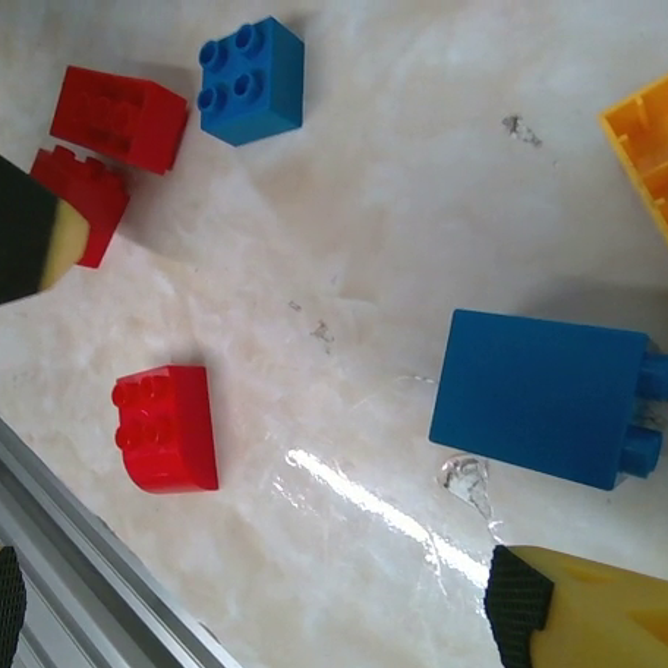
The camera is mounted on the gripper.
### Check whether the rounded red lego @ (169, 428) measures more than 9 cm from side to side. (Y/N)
N

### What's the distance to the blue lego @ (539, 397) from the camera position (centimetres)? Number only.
11.9

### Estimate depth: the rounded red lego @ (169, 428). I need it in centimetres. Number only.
20.9

